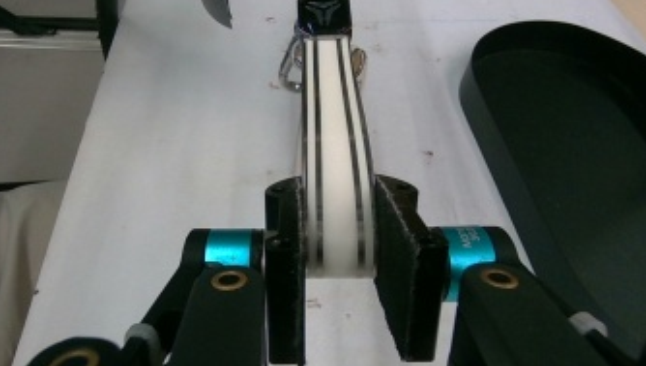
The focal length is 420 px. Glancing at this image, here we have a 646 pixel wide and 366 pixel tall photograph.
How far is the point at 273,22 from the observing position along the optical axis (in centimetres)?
41.0

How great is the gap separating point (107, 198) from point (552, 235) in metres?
0.278

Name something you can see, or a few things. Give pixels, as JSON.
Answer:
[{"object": "strap", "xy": [329, 159]}]

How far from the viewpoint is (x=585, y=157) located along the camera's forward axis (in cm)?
32.9

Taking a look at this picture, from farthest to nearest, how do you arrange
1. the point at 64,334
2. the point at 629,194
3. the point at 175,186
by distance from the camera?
the point at 629,194
the point at 175,186
the point at 64,334

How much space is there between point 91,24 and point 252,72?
128.3 centimetres

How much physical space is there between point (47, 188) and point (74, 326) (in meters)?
0.272

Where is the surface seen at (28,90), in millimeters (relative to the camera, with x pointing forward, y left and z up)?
(1182, 869, 274)

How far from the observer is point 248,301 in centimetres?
5.6

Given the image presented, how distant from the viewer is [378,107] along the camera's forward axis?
34.7 cm

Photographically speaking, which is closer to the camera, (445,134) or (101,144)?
(101,144)

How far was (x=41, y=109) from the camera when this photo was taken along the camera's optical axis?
44.77 inches

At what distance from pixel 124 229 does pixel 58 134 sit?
3.363 feet

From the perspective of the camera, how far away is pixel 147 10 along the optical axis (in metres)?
0.410

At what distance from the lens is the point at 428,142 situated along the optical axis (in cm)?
32.8

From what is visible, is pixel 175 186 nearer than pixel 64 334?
No

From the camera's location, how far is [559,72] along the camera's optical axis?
389 mm

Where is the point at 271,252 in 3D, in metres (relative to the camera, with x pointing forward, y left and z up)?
(0.066, 0.008, -0.011)
